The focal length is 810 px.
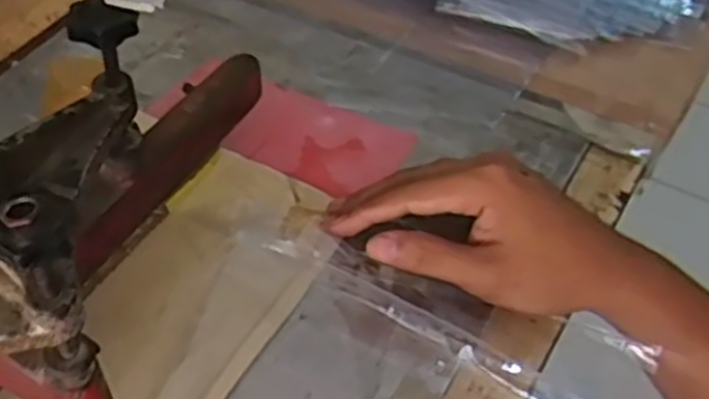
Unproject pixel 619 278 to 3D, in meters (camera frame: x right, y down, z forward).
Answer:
(0.134, 0.041, 0.462)

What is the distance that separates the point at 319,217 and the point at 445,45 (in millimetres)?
208

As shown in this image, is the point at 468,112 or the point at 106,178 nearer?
the point at 106,178

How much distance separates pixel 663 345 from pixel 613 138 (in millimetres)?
169

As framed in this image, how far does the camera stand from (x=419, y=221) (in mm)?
482

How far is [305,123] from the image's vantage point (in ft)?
1.900

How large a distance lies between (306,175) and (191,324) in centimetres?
14.1

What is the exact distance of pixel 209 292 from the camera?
0.466 meters

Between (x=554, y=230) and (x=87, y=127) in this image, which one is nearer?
(x=87, y=127)

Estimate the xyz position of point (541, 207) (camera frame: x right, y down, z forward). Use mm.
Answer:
(95, 4, 459)

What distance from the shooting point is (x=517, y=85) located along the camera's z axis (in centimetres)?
63.2

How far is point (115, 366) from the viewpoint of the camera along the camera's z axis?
0.431m

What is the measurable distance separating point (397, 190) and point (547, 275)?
90mm

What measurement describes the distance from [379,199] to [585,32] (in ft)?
0.863

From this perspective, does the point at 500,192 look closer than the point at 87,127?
No

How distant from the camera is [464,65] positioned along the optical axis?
2.101 feet

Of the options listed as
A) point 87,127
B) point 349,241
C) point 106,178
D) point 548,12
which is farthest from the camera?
point 548,12

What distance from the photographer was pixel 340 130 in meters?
0.577

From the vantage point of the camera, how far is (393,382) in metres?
0.443

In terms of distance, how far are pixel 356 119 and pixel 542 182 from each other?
0.158 metres

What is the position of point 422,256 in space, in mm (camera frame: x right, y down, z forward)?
(35, 31, 461)

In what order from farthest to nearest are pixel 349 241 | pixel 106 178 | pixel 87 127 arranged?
pixel 349 241, pixel 106 178, pixel 87 127

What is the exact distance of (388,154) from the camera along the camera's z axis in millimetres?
566
